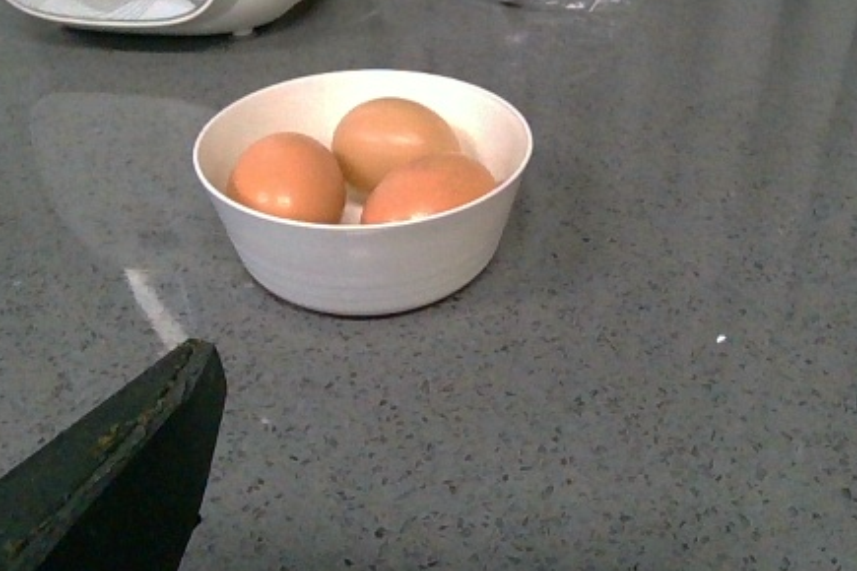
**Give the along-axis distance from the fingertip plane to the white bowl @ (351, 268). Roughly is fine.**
12 cm

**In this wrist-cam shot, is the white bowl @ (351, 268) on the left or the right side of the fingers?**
left

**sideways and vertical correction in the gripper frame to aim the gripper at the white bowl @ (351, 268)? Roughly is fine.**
4 cm left, 7 cm down

